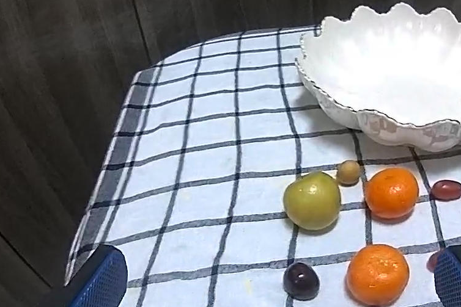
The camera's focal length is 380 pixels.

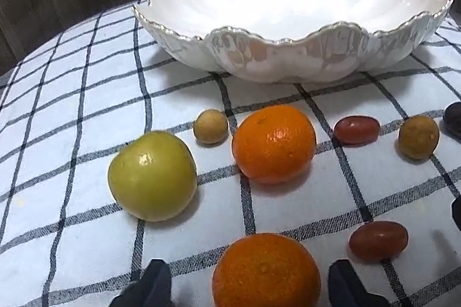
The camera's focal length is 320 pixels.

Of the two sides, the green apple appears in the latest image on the left.
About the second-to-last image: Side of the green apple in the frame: right.
